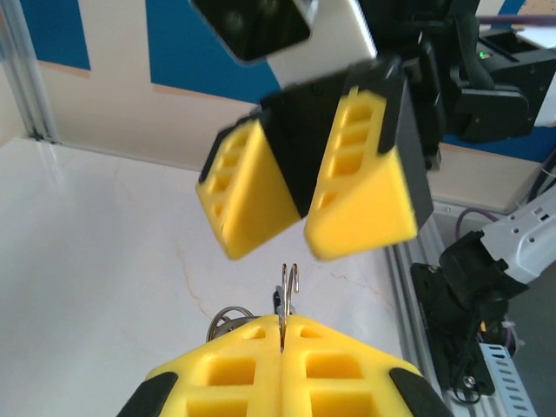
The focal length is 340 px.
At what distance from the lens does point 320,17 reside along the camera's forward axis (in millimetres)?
143

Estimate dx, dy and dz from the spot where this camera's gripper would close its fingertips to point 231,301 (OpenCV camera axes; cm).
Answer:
(-6.5, 9.2, 36.9)

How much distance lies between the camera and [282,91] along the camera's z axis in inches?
6.53

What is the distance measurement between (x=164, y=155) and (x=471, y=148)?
2.046 ft

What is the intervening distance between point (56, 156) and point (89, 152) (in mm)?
55

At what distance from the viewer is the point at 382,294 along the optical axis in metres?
0.516

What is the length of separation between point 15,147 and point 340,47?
0.700 meters

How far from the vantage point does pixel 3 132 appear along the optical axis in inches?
24.58

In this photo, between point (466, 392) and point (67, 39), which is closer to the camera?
point (466, 392)

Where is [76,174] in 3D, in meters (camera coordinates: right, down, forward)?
(-0.357, -0.059, 0.597)

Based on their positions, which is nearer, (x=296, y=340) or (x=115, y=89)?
(x=296, y=340)

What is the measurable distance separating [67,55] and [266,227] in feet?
2.143

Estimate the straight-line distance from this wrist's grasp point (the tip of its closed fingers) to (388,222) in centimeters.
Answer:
5.0

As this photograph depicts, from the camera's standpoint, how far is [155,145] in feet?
2.350

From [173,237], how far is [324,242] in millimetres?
458

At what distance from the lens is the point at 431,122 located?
15.1cm

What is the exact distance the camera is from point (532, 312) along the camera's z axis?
546mm

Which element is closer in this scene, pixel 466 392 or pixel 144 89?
pixel 466 392

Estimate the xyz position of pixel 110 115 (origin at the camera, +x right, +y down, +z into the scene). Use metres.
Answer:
(-0.336, -0.186, 0.679)

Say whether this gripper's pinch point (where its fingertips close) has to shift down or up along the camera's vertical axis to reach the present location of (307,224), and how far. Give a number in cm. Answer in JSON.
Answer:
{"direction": "up", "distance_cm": 3.0}

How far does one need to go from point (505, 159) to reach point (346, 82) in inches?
26.59

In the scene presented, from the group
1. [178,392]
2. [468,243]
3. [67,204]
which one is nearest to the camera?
[178,392]

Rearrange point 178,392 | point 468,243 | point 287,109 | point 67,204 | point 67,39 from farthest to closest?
1. point 67,39
2. point 67,204
3. point 468,243
4. point 287,109
5. point 178,392

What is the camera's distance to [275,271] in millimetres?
514

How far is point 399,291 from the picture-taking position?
0.527 m

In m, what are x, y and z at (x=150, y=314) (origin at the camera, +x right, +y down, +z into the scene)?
(-0.161, 0.135, 0.429)

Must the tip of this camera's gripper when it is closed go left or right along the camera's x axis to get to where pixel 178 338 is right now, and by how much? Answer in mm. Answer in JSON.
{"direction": "left", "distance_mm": 123}
